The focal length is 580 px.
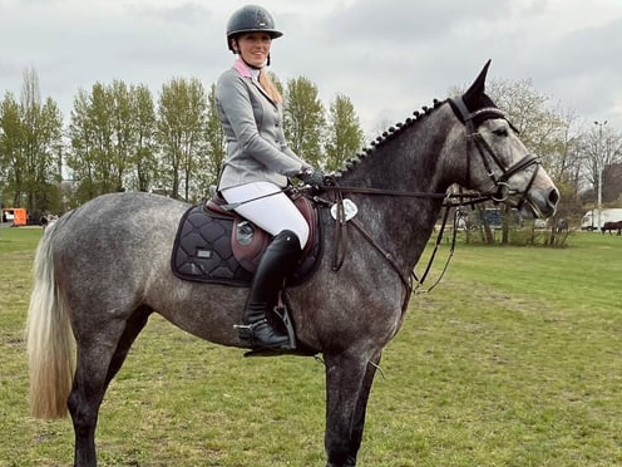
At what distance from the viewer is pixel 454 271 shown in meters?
21.6

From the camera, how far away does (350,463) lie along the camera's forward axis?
402 cm

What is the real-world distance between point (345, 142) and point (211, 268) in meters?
30.6

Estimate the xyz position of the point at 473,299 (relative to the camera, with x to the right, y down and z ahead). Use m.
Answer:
(4.14, 1.70, 15.18)

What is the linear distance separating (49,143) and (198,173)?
1411cm

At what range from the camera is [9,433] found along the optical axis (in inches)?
211

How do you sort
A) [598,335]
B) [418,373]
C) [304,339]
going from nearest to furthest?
[304,339] < [418,373] < [598,335]

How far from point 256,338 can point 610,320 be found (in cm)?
1088

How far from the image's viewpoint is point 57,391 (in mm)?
4159

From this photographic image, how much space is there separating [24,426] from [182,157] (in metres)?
31.4

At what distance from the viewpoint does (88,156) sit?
38.3m

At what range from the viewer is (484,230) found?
35822 millimetres

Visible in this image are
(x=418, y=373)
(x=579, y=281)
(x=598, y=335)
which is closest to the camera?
(x=418, y=373)

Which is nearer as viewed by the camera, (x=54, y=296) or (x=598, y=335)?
(x=54, y=296)

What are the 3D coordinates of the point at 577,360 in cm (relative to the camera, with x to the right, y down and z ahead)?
(398, 192, 893)

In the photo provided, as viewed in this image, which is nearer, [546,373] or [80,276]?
[80,276]

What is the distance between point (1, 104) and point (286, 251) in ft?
148

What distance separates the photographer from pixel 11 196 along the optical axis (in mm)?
41063

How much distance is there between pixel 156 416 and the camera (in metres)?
6.04

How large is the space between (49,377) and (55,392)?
13 centimetres

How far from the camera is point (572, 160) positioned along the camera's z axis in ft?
114

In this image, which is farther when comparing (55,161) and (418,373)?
(55,161)

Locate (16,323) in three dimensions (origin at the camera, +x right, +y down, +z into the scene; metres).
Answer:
(-5.68, 1.73, 10.84)
